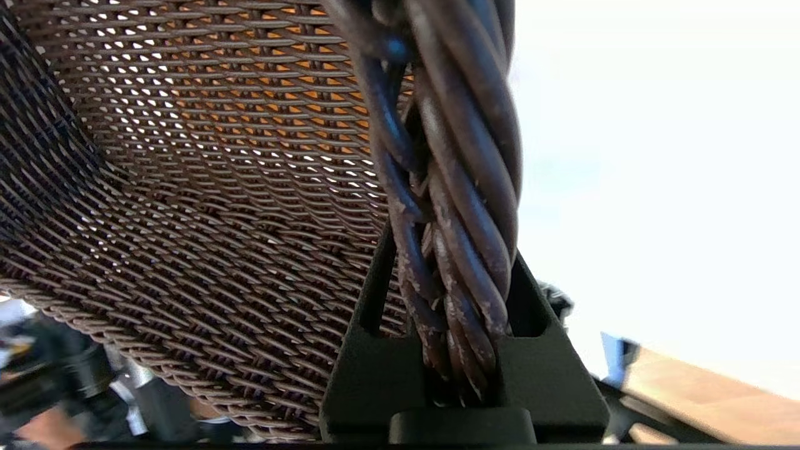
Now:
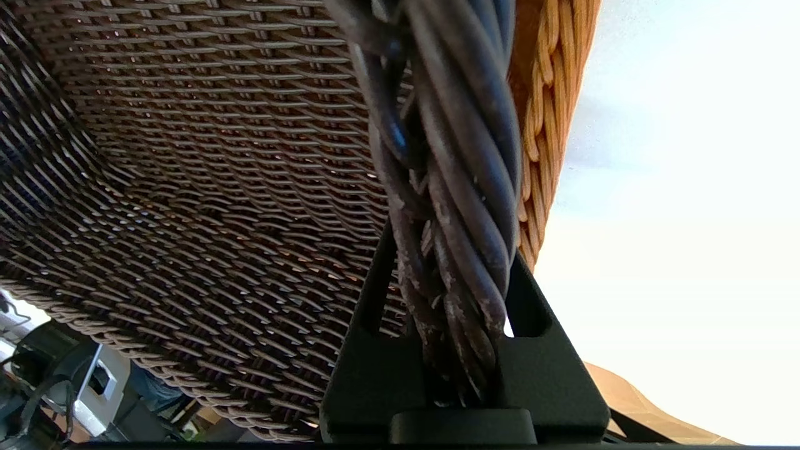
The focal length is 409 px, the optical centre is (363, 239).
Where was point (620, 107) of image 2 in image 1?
[526, 40]
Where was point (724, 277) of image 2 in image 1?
[690, 197]
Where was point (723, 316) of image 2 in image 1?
[707, 245]
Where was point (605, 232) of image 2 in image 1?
[554, 163]
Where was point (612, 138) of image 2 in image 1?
[528, 69]
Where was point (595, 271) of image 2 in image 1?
[557, 207]
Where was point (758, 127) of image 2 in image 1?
[648, 35]
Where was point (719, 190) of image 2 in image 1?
[643, 101]
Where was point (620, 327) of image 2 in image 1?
[599, 269]
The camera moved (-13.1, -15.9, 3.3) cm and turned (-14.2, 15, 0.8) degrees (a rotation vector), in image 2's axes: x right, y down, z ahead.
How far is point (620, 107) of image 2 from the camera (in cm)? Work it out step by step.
Same point in image 1: (526, 40)
Lens distortion: too large to triangulate
Depth by eye ≈ 27.5 cm
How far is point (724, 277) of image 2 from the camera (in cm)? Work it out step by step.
Same point in image 1: (690, 197)
Lens distortion: too large to triangulate
Depth by eye ≈ 33.3 cm
